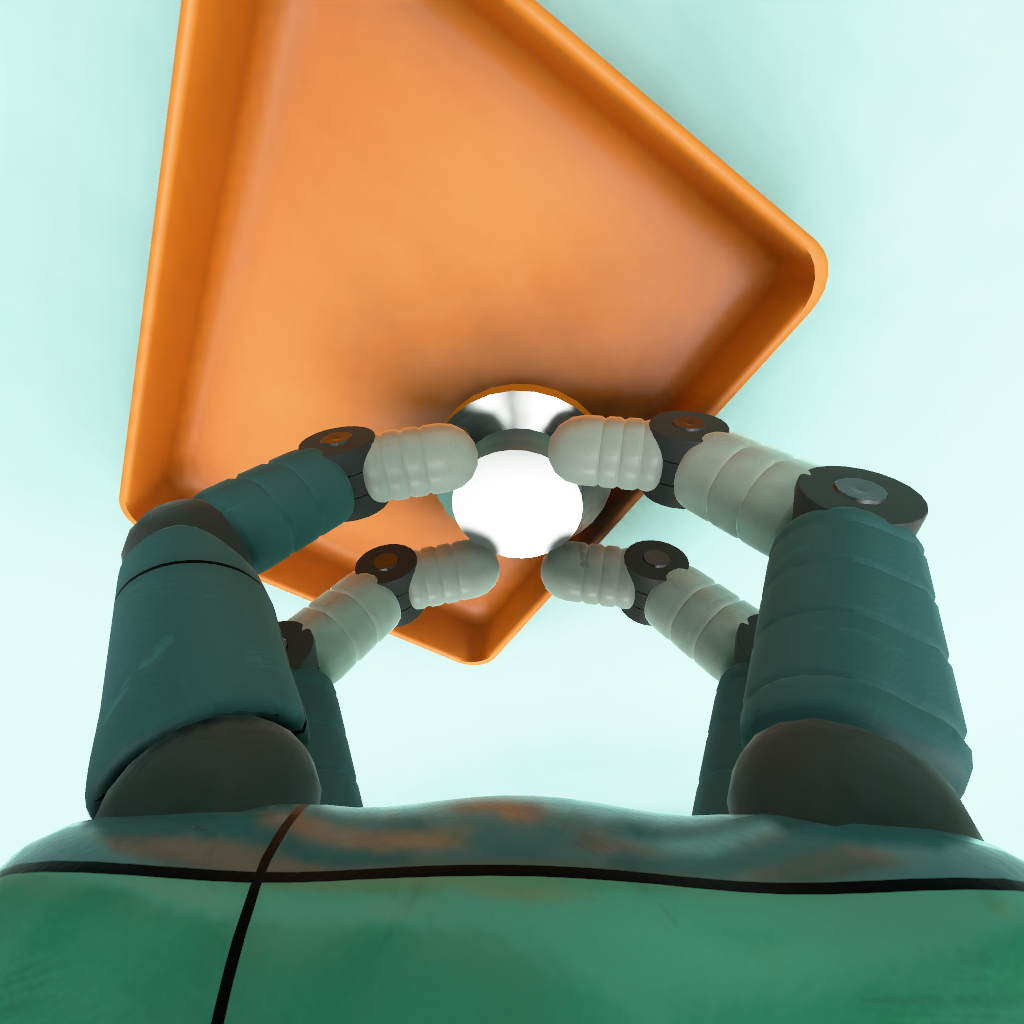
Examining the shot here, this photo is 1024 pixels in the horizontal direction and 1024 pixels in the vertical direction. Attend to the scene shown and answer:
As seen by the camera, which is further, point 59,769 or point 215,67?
point 59,769

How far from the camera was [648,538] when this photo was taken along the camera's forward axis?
170 millimetres

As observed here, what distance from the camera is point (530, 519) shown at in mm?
124

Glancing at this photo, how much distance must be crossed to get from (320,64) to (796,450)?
0.159 meters

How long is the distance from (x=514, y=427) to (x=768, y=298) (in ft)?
0.228

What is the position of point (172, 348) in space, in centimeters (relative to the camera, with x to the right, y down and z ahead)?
(-8.9, -4.3, 12.3)

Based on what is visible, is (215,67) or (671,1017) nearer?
(671,1017)

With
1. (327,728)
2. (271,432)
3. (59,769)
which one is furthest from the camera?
(59,769)

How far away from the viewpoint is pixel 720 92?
10.2cm

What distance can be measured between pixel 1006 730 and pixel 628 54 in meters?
0.316

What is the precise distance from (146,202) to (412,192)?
0.227 feet

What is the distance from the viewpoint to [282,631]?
0.104 meters

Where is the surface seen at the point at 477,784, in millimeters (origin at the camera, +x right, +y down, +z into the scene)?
(-20, 161, 277)

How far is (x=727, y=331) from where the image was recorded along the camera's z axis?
0.124 metres

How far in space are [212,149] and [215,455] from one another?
0.289ft

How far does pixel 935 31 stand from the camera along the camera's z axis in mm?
95

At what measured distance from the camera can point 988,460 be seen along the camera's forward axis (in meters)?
0.147

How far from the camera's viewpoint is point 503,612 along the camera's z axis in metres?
0.179

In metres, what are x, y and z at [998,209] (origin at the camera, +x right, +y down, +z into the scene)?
(0.115, -0.072, 0.111)

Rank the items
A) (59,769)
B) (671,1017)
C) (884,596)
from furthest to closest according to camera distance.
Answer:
(59,769)
(884,596)
(671,1017)

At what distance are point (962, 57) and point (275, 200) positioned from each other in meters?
0.153

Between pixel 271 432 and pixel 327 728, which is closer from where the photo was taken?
pixel 327 728

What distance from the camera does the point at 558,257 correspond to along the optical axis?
119mm
